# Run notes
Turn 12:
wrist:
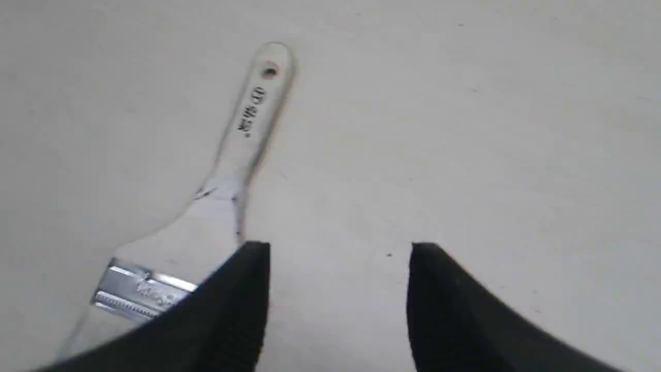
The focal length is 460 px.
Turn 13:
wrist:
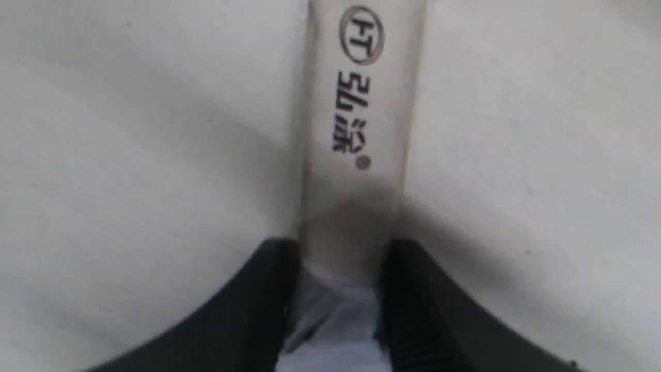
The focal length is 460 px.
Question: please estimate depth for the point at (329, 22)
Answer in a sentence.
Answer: That's 9.6 centimetres.

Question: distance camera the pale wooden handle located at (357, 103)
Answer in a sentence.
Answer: It's 9.9 centimetres away.

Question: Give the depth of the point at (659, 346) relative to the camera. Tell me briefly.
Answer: Maybe 11.8 centimetres.

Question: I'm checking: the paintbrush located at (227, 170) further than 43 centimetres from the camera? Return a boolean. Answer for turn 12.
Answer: False

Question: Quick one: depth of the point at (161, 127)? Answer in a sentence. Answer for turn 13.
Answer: I'd estimate 10.9 centimetres.

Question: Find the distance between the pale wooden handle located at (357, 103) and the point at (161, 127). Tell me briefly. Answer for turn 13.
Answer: ~4.7 centimetres

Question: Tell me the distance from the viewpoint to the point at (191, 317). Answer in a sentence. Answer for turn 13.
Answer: The camera is 7.8 centimetres from the point at (191, 317).

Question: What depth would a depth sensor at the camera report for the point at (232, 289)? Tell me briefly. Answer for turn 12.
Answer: Somewhere near 8.9 centimetres.

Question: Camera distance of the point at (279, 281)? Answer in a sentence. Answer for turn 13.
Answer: It's about 9.8 centimetres away.

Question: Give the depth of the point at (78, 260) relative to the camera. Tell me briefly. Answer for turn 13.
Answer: 11.6 centimetres.

